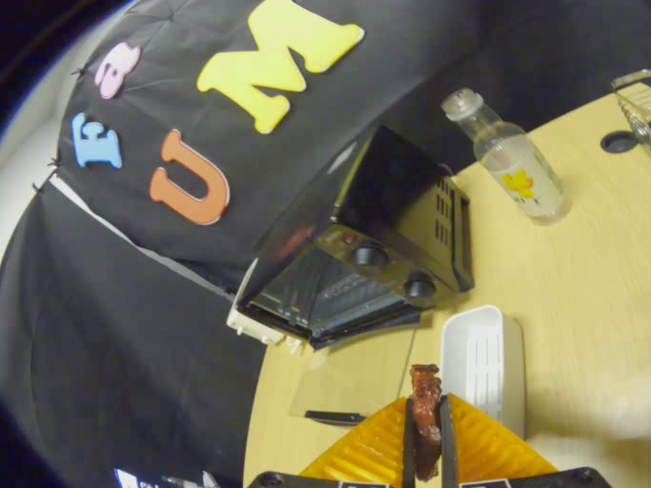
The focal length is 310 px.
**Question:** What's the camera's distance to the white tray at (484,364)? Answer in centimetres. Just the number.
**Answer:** 23.4

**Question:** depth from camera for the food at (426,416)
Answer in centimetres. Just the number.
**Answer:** 10.2

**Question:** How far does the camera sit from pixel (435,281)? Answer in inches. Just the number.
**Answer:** 11.5

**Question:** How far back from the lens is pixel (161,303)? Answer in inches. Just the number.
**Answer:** 38.5

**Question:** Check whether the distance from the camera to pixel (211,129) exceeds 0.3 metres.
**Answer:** Yes

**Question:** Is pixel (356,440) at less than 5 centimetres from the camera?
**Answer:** No

